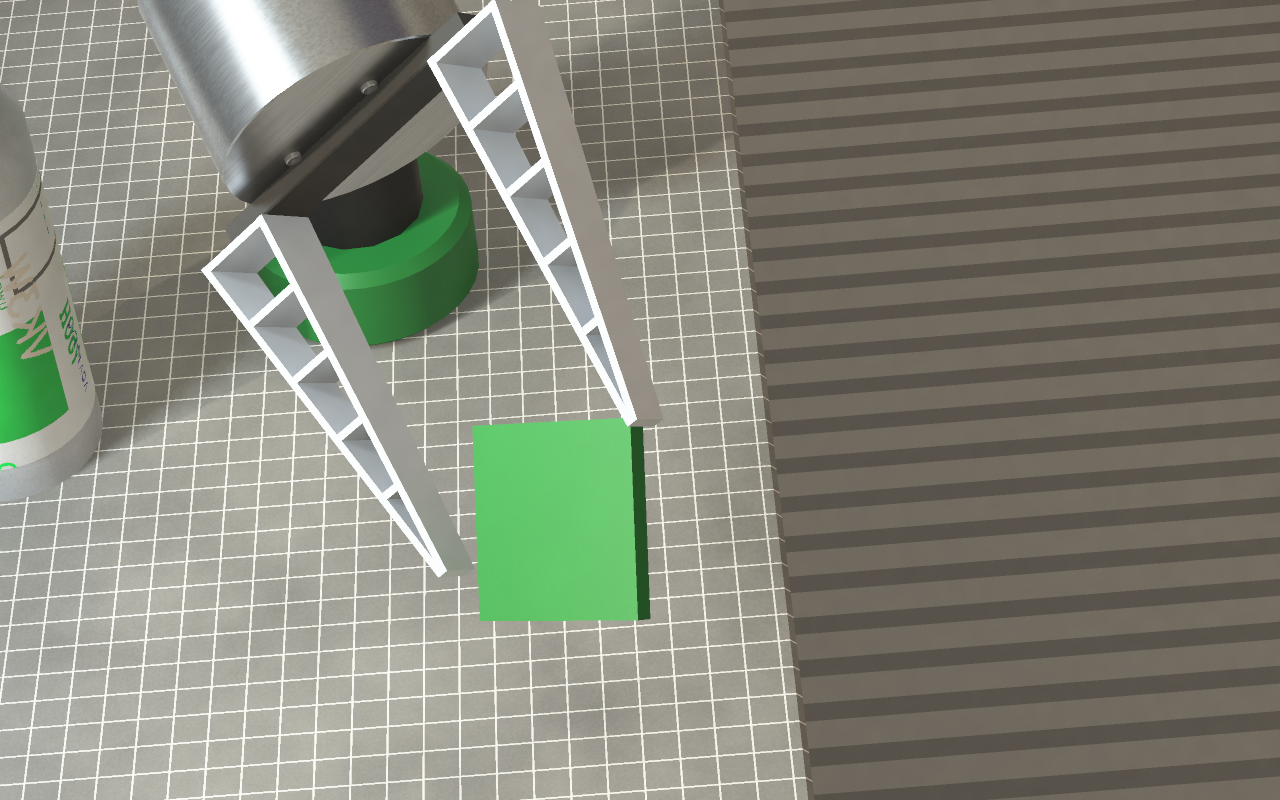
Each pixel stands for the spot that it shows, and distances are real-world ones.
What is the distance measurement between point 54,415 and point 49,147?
7.57 inches

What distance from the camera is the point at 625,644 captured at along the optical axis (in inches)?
39.78

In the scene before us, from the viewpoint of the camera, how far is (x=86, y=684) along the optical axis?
3.325ft

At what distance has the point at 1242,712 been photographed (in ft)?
6.599

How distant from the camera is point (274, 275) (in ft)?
3.644

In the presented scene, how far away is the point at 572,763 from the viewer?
97.5 cm

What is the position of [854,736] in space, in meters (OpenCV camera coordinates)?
(0.140, 0.220, 2.019)

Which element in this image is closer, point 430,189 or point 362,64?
point 362,64

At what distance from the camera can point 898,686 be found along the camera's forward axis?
80.60 inches

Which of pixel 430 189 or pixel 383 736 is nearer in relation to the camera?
pixel 383 736

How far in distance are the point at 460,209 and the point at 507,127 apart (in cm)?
27.3

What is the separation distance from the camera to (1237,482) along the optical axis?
216.3 centimetres

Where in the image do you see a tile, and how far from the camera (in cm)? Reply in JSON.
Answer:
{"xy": [561, 521], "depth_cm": 83.4}

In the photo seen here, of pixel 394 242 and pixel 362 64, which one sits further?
pixel 394 242

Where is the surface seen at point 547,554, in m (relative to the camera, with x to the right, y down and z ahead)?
(-0.025, 0.042, 0.837)

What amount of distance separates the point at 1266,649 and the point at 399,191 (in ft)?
3.595

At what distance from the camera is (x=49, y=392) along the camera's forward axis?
3.472 feet

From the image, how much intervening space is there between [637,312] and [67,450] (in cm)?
21.1
